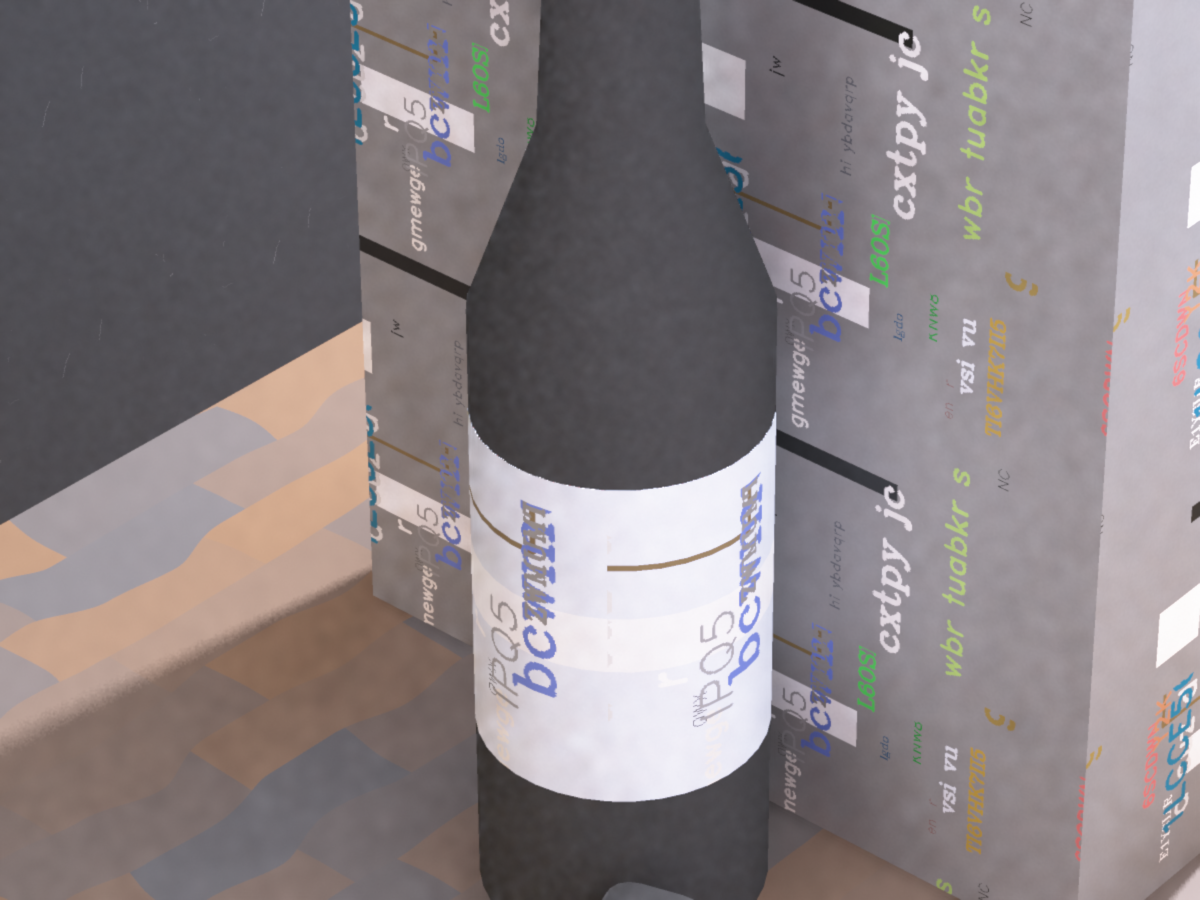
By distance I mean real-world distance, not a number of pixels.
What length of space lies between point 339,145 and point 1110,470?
29.1 centimetres

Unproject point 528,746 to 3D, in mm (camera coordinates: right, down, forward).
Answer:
(-14, 59, 990)

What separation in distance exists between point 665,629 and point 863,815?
8.9cm

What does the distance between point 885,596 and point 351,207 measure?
239 millimetres

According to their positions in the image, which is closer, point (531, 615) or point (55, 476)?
point (531, 615)

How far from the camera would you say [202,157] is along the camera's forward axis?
3.745 ft

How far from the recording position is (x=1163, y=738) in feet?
3.29

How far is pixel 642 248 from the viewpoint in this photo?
92.8 centimetres

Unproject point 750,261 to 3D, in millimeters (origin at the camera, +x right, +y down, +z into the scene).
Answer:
(29, -36, 947)

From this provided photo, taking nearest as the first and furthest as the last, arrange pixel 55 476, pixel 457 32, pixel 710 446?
1. pixel 710 446
2. pixel 457 32
3. pixel 55 476

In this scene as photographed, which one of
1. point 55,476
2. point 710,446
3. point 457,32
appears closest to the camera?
point 710,446

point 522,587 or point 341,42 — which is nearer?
point 522,587

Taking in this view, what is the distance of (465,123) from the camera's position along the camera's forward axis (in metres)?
1.02

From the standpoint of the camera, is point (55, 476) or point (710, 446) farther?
point (55, 476)

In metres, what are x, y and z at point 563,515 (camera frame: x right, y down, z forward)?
(-0.007, 0.013, 0.953)

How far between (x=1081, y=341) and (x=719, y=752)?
0.12m

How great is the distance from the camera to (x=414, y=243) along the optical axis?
41.32 inches

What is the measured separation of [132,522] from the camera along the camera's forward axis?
3.738 ft

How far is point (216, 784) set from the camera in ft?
3.48

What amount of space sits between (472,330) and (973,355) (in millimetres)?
96

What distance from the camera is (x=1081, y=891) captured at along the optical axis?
100.1 cm

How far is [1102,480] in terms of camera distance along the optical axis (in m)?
0.94

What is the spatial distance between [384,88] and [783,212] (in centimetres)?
10.7
